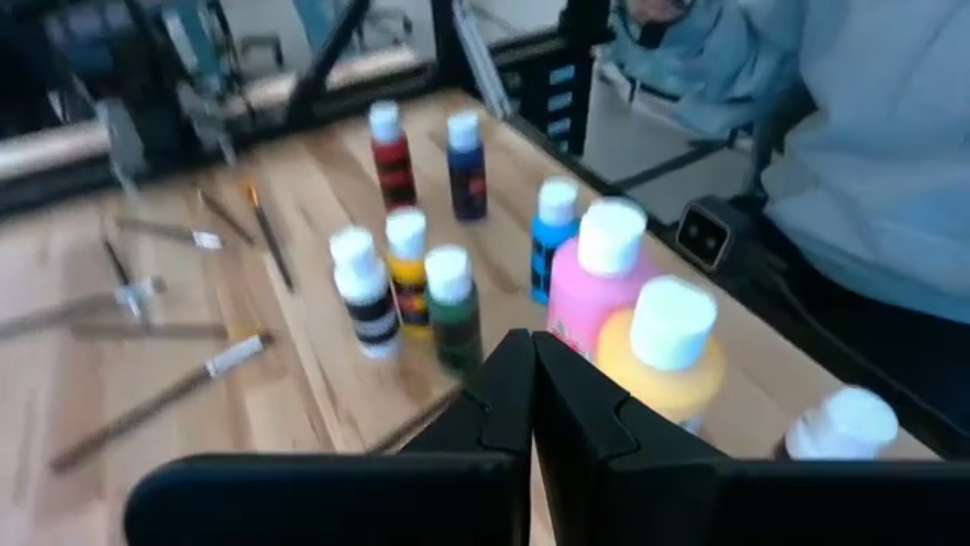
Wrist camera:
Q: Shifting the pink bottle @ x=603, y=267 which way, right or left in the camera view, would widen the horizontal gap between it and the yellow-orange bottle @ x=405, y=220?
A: right
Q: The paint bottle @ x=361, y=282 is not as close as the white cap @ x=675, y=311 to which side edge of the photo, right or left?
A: right
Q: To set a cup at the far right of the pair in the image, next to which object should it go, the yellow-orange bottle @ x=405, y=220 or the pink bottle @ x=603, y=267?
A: the pink bottle
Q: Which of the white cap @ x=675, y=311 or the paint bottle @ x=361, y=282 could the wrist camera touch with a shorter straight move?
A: the white cap
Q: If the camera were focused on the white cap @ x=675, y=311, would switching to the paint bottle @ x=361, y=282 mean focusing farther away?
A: yes
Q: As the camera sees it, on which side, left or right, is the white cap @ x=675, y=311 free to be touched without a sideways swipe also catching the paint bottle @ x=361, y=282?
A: right
